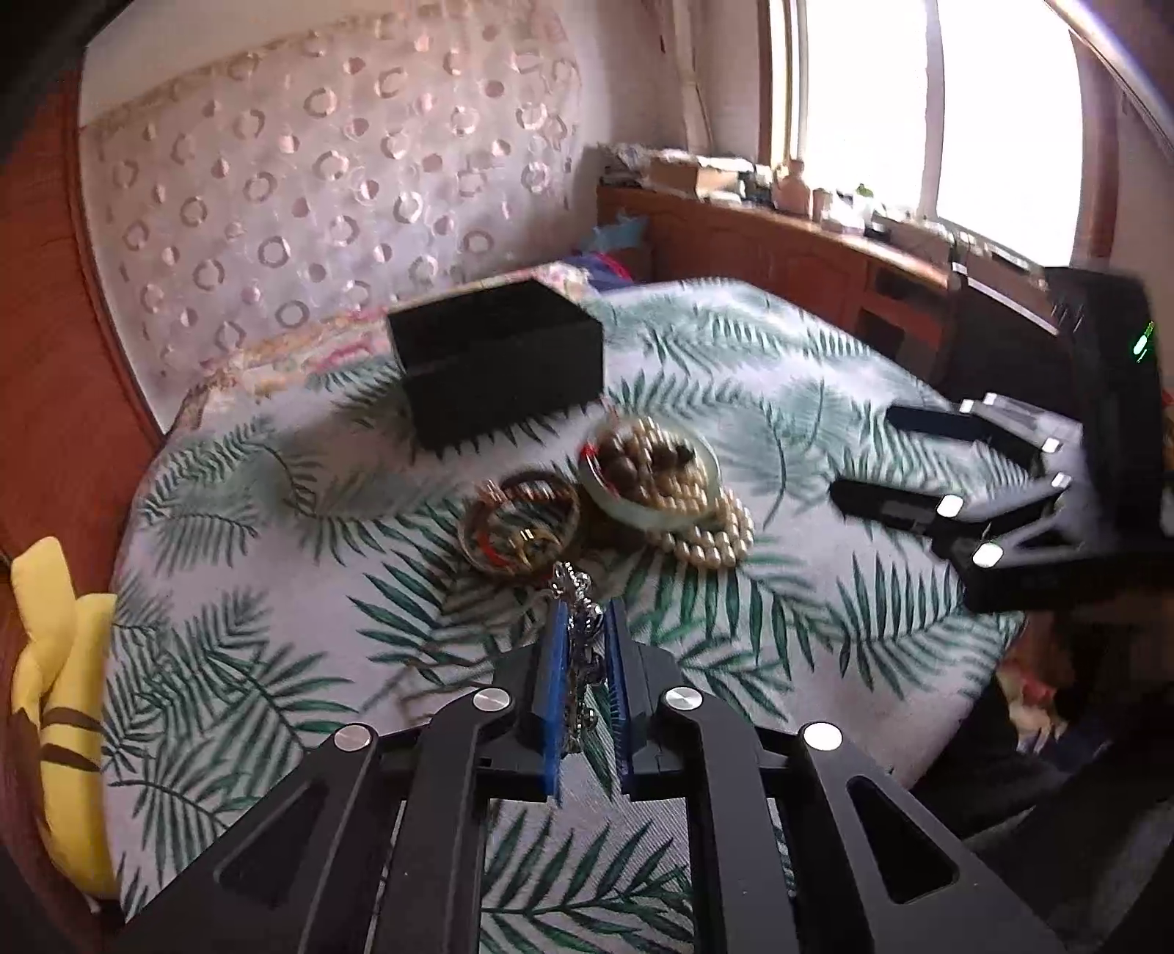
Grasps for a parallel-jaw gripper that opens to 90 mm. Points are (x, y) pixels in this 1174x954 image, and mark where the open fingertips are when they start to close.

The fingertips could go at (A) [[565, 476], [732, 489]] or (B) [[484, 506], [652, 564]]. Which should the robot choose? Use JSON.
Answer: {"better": "A", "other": "slips"}

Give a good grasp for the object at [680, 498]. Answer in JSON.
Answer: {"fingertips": [[561, 483], [735, 500]]}

